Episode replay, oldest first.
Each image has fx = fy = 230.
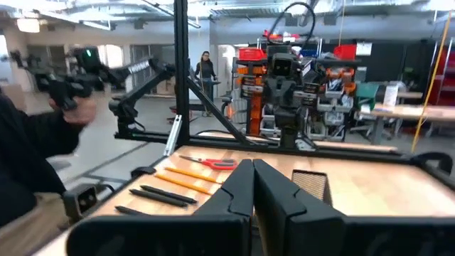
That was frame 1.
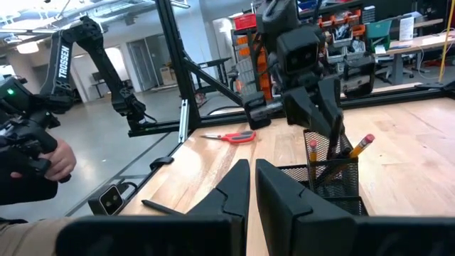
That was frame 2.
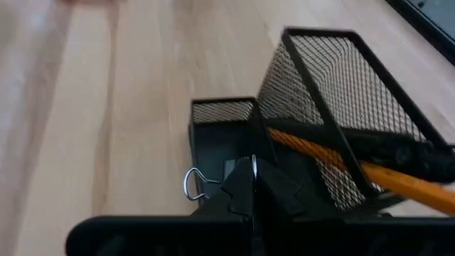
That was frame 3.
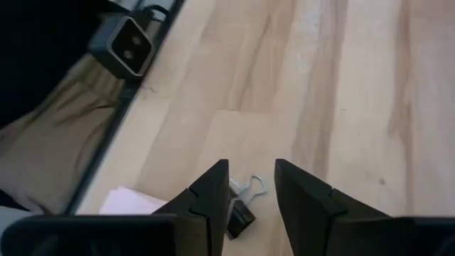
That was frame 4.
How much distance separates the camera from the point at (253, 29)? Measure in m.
0.233

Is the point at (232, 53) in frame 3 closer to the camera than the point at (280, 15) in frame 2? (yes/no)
Yes.

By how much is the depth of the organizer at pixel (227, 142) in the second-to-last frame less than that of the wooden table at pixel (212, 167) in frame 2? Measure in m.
0.308

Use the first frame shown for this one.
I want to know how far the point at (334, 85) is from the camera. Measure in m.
2.074

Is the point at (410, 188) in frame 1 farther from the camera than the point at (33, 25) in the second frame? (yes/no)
No.

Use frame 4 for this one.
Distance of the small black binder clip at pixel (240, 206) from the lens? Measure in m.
0.153

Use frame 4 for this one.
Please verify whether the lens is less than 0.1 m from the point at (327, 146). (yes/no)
No.

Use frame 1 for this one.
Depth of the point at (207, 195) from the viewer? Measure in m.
0.488

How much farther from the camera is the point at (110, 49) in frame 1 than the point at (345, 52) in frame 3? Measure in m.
4.380

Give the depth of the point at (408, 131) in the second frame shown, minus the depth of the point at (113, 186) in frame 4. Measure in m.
0.276

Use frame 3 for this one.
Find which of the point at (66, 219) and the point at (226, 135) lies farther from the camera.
point at (226, 135)

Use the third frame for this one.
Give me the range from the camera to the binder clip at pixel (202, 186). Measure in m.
0.174

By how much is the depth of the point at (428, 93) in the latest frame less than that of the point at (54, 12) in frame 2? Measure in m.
3.931

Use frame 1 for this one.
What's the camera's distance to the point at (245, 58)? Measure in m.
2.673

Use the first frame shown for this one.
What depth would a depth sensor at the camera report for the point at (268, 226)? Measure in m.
0.075

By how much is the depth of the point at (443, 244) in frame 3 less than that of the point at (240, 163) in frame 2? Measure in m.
0.064

